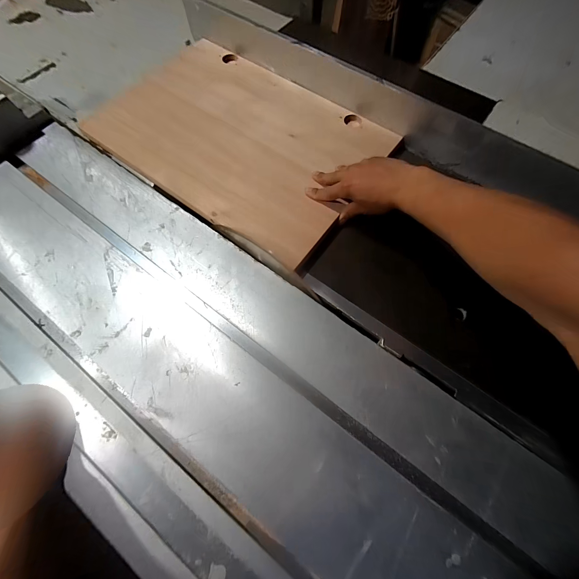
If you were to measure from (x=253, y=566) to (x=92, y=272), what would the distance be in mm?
453

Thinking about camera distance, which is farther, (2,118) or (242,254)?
(2,118)

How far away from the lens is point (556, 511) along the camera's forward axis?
0.320 m

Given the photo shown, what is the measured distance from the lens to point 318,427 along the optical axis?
35.5cm

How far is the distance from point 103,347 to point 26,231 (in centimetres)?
26.4

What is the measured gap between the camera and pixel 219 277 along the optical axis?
42.7 centimetres

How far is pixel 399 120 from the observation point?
493 mm

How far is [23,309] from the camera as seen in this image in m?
0.409

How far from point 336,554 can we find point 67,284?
1.707 ft

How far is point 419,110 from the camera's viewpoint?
0.467 m

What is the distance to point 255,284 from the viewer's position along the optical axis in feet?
1.388

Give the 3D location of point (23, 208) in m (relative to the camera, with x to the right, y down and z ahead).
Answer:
(-0.468, -0.142, 0.470)

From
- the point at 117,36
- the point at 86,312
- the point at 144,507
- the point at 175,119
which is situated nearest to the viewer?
the point at 144,507

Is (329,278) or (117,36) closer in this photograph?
(329,278)

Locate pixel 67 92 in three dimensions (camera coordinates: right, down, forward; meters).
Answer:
(-0.499, -0.444, 0.601)

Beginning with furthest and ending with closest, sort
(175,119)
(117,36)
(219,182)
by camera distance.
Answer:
(117,36) > (175,119) > (219,182)

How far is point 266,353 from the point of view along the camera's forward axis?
385mm

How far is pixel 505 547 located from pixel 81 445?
52.1cm

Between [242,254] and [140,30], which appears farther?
[140,30]

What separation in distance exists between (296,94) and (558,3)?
967 millimetres

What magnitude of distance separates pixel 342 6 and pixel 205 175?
1.920 meters

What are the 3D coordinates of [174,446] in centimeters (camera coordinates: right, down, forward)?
(-14.7, 19.9, 34.0)

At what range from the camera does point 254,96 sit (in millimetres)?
559
